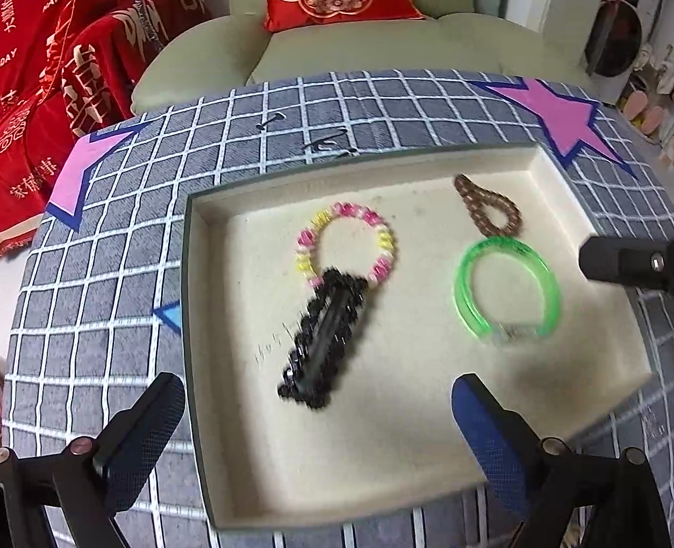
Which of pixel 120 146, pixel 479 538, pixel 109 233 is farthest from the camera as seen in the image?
pixel 120 146

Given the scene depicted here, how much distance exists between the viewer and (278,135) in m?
0.282

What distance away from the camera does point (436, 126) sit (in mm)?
287

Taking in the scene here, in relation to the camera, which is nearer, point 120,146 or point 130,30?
point 120,146

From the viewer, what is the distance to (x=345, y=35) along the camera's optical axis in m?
0.611

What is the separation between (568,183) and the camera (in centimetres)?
21.3

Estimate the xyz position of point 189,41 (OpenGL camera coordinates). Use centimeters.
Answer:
(-30.8, 50.7, -53.6)

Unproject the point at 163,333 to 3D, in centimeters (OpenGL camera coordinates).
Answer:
(-11.6, -3.9, -19.8)

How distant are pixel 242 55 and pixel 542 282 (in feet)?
2.147

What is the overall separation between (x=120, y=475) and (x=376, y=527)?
0.145 meters

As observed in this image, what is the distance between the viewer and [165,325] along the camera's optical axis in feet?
0.658

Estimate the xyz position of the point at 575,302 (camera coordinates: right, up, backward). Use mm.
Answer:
(178, -20, -199)

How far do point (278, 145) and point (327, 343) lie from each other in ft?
0.613

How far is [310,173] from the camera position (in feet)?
0.724

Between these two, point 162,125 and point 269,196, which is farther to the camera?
point 162,125

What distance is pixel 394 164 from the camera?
22.9 centimetres

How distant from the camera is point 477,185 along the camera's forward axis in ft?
0.780

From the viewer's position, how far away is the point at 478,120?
294 millimetres

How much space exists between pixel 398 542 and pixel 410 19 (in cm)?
97.1

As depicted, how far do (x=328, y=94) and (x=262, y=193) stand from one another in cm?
16.4

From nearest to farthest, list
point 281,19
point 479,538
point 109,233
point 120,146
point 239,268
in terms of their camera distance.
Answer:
1. point 479,538
2. point 239,268
3. point 109,233
4. point 120,146
5. point 281,19

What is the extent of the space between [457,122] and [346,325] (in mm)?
240
